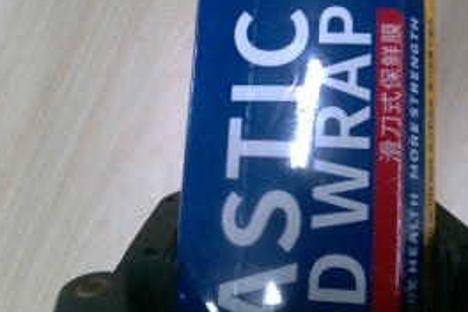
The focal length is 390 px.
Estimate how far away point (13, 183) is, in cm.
21.9
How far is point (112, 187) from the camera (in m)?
0.222
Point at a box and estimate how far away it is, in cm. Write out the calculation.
Location: (305, 217)
Opposite edges: (183, 191), (431, 191)
Span in pixels = 431 − 183 = 248 px
True span ≈ 4.5 cm
Distance = focal length × true span ÷ span in pixels = 390 × 4.5 ÷ 248 = 7.1 cm
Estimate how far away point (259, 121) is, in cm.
7.0
